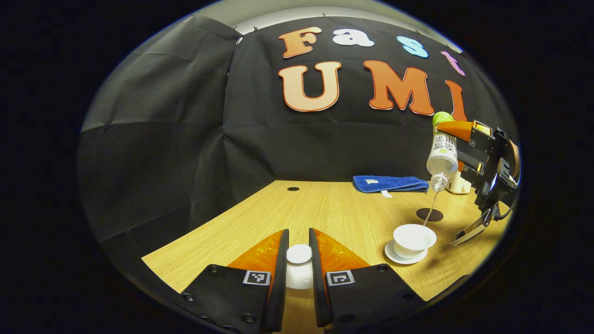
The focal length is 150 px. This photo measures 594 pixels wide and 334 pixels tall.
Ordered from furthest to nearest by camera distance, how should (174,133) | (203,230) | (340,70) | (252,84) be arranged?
(252,84)
(340,70)
(174,133)
(203,230)

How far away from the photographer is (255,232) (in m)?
0.316

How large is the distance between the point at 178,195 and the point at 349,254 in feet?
1.977

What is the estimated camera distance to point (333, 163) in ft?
2.371

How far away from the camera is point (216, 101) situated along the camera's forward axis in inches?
23.04

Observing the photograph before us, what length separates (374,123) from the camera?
602mm

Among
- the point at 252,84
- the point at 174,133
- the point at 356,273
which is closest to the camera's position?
the point at 356,273

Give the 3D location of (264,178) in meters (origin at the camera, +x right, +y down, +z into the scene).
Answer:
(-0.184, 0.054, 0.808)

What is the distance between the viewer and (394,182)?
0.588 meters

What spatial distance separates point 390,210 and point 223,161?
0.770m

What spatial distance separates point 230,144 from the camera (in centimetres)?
70.8

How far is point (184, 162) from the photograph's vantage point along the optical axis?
45.9 centimetres

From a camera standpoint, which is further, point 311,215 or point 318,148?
point 318,148

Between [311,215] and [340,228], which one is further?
[311,215]

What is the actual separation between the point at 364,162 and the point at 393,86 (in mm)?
474

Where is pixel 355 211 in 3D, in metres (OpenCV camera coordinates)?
(0.185, 0.149, 0.434)

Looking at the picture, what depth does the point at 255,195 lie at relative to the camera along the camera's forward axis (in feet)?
1.964

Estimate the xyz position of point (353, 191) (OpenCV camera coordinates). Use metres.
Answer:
(0.248, 0.108, 0.620)

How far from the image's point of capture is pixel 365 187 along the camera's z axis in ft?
2.023

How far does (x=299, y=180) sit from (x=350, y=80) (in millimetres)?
646

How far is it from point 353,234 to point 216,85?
0.893m

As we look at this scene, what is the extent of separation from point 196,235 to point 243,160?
546 millimetres
